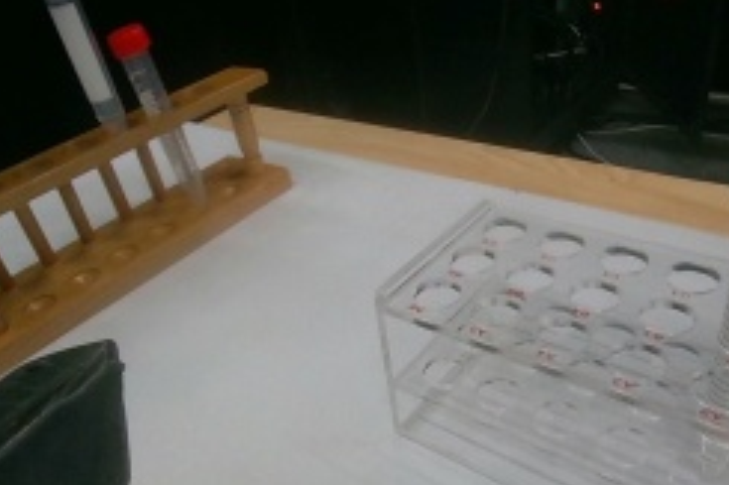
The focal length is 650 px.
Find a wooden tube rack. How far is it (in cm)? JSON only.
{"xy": [13, 313], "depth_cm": 36.7}
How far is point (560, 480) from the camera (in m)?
0.245
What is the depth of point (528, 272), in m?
0.238
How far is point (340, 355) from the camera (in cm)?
32.2
